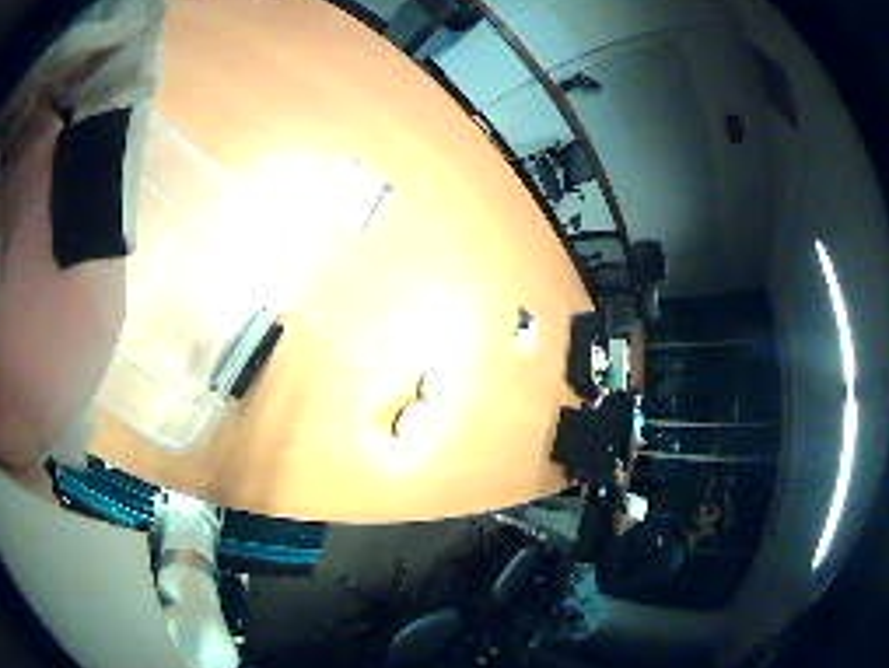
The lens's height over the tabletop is 20.0 inches.
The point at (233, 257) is 0.6 inches above the tabletop.
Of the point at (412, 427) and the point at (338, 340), the point at (338, 340) is lower.
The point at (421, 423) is 3.2 inches above the tabletop.
